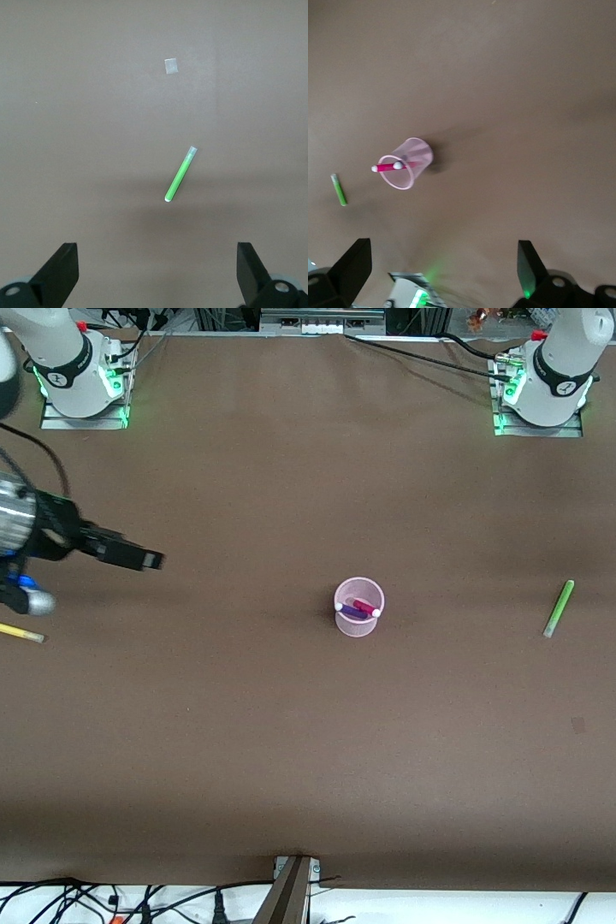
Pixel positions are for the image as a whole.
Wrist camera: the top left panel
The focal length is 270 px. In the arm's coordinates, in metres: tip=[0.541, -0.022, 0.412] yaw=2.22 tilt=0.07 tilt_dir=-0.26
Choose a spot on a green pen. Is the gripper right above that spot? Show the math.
Green pen: at (180, 174)
Going straight down, the gripper lands at: (181, 149)
Offset right in the picture ≈ -0.004 m
Offset up in the picture ≈ -0.055 m
Picture right, in the arm's axes = (cos(yaw), sin(yaw)) = (cos(2.22), sin(2.22)) = (-0.605, 0.797)
Picture up, in the arm's axes = (-sin(yaw), cos(yaw)) = (-0.797, -0.605)
Move = offset right × picture right + offset up × picture up = -0.004 × (-0.605, 0.797) + (-0.055) × (-0.797, -0.605) = (0.046, 0.030) m
New position = tip + move = (0.541, -0.022) + (0.046, 0.030) = (0.587, 0.008) m
Length of the move = √(0.046² + 0.030²) = 0.055 m
Lined up (within 0.02 m)? 0.055 ≥ 0.02, so no
